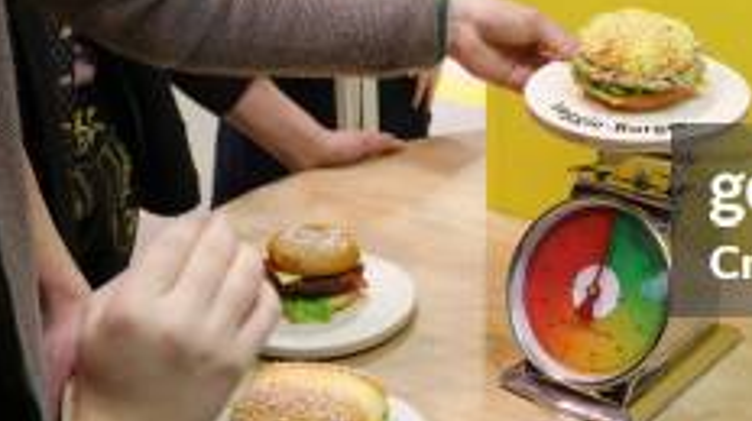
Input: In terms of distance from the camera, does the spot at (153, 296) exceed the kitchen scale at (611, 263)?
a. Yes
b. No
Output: b
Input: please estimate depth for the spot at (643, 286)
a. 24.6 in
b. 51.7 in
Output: b
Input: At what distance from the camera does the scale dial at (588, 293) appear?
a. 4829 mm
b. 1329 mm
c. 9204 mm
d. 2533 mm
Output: b
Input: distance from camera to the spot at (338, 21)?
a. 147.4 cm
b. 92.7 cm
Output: a
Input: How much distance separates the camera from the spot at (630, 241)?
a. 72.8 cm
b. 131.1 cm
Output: b
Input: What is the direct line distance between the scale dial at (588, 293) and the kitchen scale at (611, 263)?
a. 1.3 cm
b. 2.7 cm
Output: b
